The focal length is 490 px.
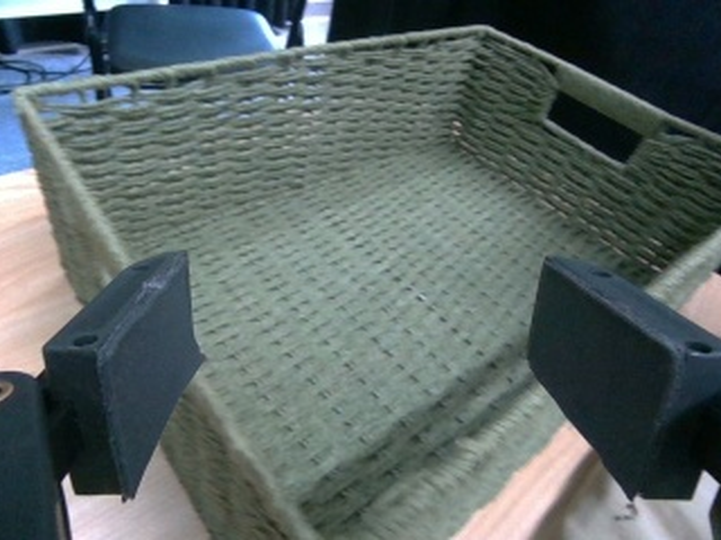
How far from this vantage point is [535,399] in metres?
0.149

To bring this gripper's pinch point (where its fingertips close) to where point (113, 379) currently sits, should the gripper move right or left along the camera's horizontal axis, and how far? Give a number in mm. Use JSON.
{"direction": "left", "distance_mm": 34}

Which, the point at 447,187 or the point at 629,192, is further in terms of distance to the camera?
the point at 447,187

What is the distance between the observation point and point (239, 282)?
0.318 metres

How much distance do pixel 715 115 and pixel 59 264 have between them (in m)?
1.179

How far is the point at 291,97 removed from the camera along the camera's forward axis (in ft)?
1.117

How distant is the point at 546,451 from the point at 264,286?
7.58 inches

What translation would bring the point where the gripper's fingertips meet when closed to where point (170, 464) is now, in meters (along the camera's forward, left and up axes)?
(0.113, 0.091, -0.086)

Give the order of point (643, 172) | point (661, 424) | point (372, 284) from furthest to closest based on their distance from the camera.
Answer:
point (643, 172) > point (372, 284) > point (661, 424)

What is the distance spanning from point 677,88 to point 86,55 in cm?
190.8

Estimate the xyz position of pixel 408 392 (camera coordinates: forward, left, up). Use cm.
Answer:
(28.5, -2.7, -7.1)

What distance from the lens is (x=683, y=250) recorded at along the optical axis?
38.2 centimetres

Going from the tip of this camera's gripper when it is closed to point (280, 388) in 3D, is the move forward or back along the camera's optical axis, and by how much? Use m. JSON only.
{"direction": "forward", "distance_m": 0.155}

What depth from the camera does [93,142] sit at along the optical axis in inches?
10.31

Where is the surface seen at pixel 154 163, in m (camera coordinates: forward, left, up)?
(0.296, 0.130, 0.067)

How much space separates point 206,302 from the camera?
300 mm

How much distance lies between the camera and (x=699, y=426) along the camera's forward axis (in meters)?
0.073

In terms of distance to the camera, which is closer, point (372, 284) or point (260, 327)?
point (260, 327)

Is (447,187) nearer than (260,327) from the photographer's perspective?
No

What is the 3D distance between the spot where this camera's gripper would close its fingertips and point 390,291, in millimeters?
228

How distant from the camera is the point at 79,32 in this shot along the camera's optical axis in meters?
1.804

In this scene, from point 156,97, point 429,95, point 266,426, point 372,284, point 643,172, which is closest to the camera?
point 266,426

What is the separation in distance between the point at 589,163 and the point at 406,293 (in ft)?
0.647

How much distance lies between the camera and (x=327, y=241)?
1.195 ft

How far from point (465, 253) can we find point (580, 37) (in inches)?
40.05

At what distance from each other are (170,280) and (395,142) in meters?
0.397

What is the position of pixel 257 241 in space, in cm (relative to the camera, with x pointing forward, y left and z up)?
(34.9, 7.5, 2.0)
